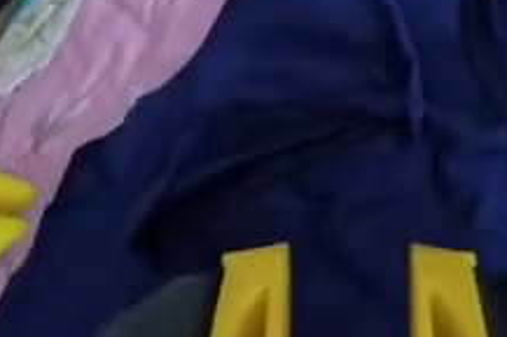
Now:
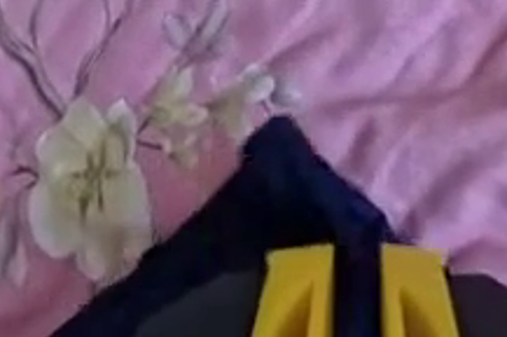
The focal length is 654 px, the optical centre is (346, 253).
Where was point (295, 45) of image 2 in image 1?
hidden
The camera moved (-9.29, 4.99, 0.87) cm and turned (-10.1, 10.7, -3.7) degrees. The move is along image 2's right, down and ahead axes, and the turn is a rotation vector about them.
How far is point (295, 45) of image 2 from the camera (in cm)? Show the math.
Same point in image 1: hidden, so can't triangulate
Depth ~ 25.6 cm
